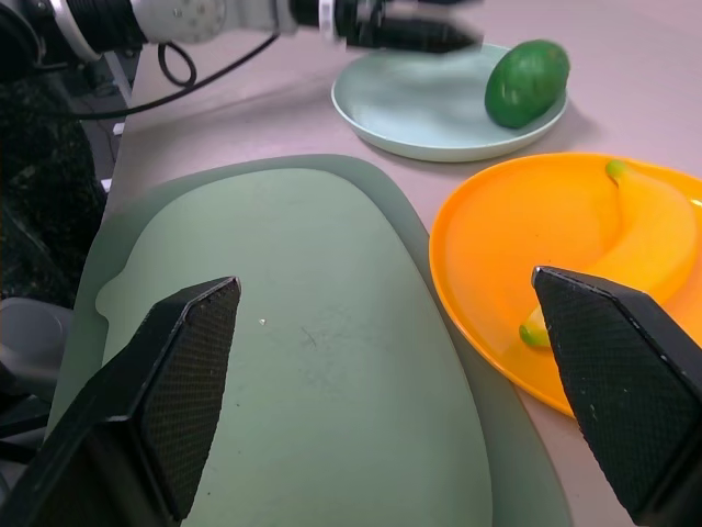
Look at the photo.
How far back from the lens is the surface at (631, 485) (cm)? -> About 6.7 centimetres.
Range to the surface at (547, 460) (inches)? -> About 7.0 inches.
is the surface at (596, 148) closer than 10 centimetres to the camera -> No.
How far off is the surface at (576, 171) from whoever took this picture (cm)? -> About 28.8 centimetres.
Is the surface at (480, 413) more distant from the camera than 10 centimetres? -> Yes.
